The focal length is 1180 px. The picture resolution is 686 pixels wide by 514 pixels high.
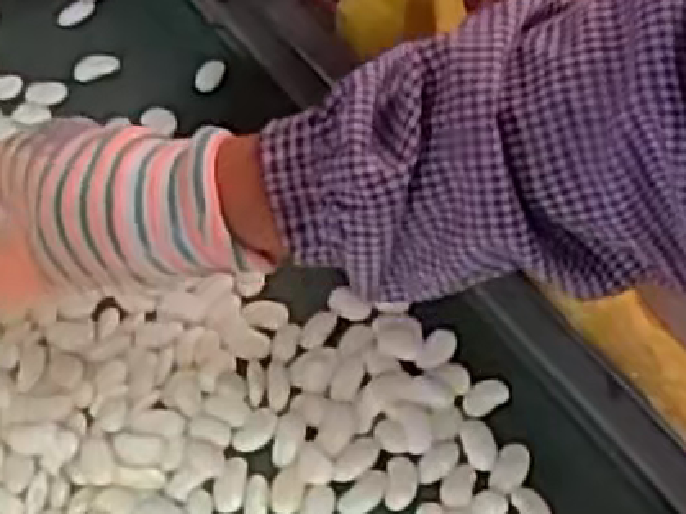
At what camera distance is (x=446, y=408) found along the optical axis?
1.607 ft

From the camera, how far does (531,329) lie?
1.613ft

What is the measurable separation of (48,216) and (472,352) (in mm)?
181

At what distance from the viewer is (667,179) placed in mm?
388

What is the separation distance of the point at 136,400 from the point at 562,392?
182mm

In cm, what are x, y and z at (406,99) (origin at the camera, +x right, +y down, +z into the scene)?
(2.2, -5.5, 40.8)

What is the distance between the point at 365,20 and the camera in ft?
2.147

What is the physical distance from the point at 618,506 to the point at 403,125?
17.5cm

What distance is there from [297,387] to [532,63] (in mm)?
181

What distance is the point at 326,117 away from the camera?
0.428 metres

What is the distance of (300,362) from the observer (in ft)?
1.687

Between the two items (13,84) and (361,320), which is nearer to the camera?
(361,320)

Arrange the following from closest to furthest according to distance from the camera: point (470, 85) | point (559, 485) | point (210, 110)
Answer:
point (470, 85) → point (559, 485) → point (210, 110)

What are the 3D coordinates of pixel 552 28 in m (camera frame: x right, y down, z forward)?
(0.075, -0.081, 0.415)

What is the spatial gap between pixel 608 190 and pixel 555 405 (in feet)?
0.387

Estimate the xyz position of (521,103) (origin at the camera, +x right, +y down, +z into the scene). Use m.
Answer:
(0.062, -0.053, 0.406)

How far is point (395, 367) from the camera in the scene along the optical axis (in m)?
0.502

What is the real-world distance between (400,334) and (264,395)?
64mm

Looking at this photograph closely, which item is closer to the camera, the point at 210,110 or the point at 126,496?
the point at 126,496

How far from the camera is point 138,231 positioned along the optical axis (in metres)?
0.436

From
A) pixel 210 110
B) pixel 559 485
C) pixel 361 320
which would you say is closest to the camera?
pixel 559 485

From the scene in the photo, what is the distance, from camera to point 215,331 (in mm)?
533
